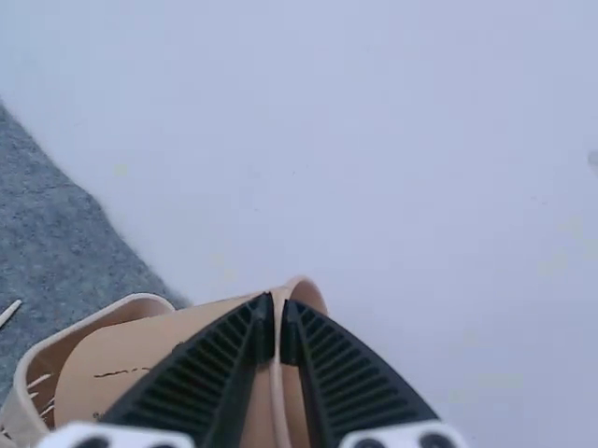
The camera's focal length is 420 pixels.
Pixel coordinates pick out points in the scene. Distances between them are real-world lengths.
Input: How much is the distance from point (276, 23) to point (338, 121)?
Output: 93 mm
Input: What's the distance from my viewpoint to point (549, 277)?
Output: 327 mm
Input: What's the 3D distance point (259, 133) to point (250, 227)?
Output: 92 mm
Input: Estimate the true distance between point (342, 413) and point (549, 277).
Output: 303 mm
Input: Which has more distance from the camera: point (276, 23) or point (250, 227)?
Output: point (250, 227)
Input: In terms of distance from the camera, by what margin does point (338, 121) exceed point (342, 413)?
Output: 264 mm
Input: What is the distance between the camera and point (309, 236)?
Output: 392 mm
